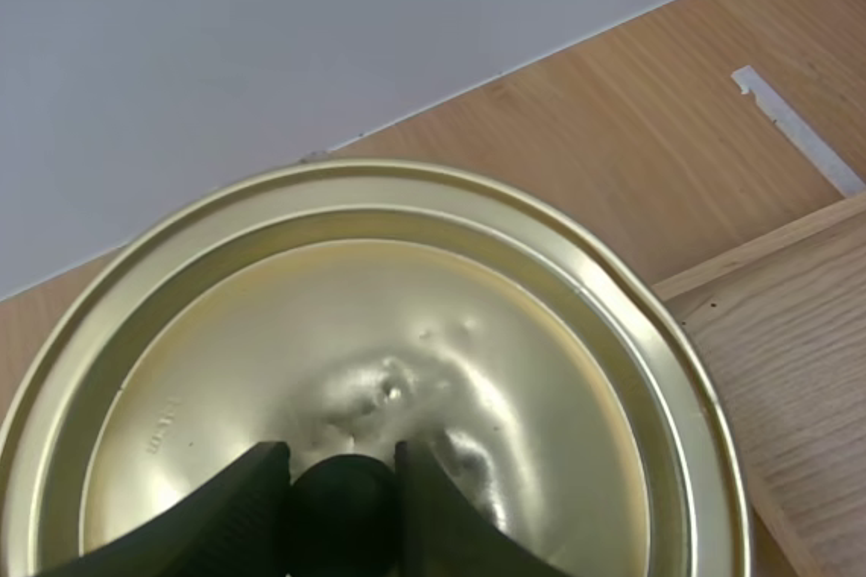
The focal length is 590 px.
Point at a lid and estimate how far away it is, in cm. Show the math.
Position in the image: (336, 305)
Edges: (39, 357), (730, 444)
Size in the image = sqrt((730 - 39)^2 + (444 - 357)^2) = 696 px
Real size: about 16.0 cm
Distance = focal length * real size / size in the image = 590 * 16.0 / 696 = 13.6 cm
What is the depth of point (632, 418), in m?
0.136
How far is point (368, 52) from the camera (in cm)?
31.7
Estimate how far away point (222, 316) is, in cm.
14.9
